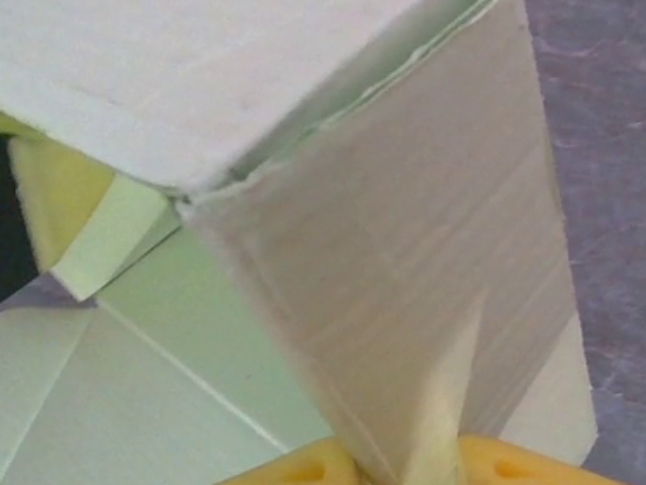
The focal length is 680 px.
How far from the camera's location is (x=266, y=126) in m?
0.063

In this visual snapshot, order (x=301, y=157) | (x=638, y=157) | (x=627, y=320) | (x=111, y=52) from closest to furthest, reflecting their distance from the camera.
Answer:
(x=301, y=157), (x=111, y=52), (x=627, y=320), (x=638, y=157)

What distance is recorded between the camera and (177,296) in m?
0.210

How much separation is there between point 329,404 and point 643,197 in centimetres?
30.5

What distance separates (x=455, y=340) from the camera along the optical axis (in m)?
0.089

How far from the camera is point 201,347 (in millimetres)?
201

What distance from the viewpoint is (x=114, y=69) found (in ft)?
0.267

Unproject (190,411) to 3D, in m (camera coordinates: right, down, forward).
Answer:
(-0.036, 0.047, 0.197)

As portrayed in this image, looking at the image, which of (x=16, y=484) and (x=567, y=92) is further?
(x=567, y=92)

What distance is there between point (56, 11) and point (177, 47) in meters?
0.033

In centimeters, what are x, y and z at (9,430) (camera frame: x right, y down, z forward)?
(-9.2, 5.5, 21.5)

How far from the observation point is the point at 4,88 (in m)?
0.089

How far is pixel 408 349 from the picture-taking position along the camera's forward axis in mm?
82

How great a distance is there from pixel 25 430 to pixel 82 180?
0.082 metres

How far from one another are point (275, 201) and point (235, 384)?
0.455 feet

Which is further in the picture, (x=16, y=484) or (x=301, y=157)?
(x=16, y=484)

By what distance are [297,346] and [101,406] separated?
6.15 inches

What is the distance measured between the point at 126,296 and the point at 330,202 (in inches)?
6.48

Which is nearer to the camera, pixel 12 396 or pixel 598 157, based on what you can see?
pixel 12 396

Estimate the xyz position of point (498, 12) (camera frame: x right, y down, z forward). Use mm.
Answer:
(19, -25, 72)

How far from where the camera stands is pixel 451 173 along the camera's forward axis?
0.250 feet

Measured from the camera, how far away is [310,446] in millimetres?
88

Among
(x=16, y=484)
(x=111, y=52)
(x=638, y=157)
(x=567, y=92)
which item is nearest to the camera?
(x=111, y=52)
